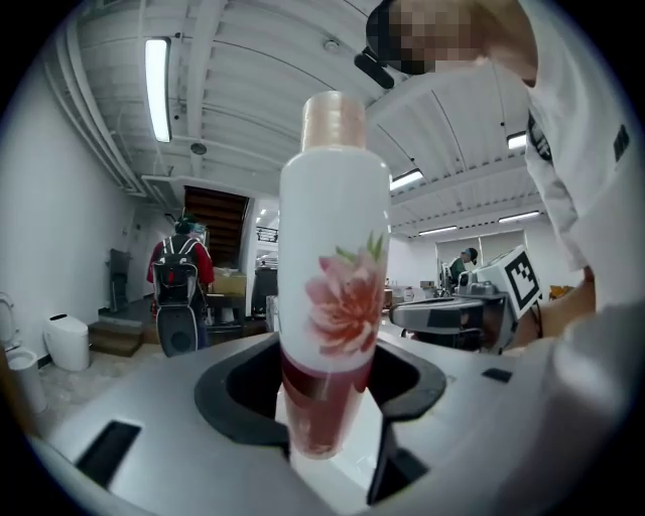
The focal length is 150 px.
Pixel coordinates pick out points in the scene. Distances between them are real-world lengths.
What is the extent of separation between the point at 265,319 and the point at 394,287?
5.199 metres

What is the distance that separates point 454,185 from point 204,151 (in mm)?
3835

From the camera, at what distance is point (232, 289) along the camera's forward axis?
7.545ft

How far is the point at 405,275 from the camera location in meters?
5.635

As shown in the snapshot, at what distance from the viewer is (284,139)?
1736 millimetres

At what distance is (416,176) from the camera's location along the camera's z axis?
1888 mm

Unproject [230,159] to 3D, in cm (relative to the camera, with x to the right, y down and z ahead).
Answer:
(-147.4, -157.8, 199.0)

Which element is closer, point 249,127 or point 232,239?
point 249,127

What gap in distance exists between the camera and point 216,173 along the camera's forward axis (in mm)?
2180

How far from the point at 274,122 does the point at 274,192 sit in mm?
1483

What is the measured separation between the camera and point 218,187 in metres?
2.323

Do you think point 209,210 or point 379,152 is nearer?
point 379,152

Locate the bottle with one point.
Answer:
[337, 293]

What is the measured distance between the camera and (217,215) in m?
2.948

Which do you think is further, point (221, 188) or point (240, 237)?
point (240, 237)

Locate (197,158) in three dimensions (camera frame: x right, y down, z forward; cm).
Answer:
(-188.9, -149.8, 167.4)

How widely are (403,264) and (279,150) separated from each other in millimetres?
5780

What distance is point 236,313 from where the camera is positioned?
2.533 m
